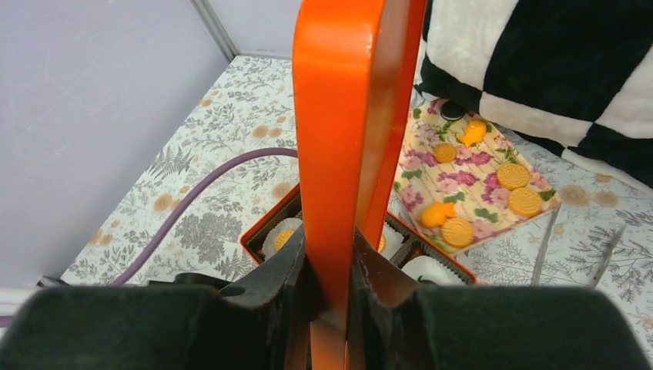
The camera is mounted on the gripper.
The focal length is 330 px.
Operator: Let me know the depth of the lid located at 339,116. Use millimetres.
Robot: Somewhere near 69 millimetres.
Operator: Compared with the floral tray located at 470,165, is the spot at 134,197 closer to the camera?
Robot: no
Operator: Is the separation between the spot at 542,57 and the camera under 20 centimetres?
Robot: no
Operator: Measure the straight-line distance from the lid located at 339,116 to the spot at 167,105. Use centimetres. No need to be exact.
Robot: It comes to 91 centimetres.
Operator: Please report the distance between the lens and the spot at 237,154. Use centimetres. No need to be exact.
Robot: The spot at 237,154 sits about 74 centimetres away.
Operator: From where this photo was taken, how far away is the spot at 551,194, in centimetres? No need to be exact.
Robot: It's about 52 centimetres away.
